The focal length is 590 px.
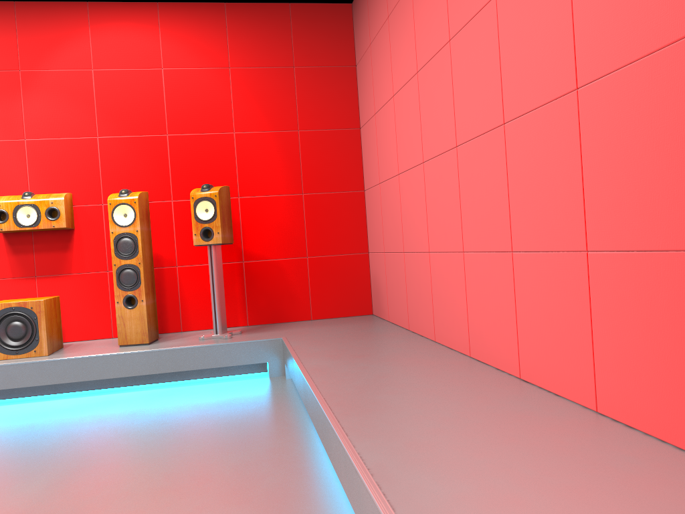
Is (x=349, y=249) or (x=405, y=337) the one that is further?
(x=349, y=249)

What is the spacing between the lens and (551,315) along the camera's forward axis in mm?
2063

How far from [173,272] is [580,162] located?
338 cm

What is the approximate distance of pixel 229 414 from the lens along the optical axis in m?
3.03

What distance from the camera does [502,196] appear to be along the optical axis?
237 cm

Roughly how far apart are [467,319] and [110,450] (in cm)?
172

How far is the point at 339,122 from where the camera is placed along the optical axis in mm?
4729

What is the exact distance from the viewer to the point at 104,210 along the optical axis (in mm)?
4412

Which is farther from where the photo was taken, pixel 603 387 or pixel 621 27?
pixel 603 387

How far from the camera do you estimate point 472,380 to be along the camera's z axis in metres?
2.36

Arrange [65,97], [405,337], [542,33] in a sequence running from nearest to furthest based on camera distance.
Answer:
[542,33], [405,337], [65,97]

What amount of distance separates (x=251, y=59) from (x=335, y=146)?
930 mm

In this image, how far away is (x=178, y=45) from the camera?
450cm

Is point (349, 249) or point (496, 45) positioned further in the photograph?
point (349, 249)

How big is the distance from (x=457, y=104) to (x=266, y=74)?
2289 mm

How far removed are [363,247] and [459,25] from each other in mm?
2345

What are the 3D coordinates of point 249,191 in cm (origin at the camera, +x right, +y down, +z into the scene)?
(-72, -51, 460)

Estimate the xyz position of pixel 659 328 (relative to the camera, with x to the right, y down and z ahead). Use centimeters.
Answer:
(82, 18, 154)

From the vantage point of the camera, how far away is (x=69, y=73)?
4.36 metres

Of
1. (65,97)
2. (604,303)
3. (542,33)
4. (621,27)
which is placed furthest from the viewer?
(65,97)

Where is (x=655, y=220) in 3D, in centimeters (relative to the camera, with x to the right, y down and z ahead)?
(80, -9, 152)

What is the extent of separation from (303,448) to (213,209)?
204 cm

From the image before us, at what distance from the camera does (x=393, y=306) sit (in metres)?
4.16
